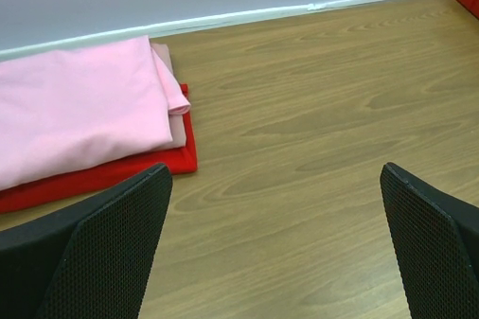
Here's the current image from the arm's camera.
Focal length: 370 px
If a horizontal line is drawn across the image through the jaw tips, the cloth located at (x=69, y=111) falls above it.
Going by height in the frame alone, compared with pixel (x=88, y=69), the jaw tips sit lower.
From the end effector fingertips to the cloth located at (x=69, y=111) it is 0.361 metres.
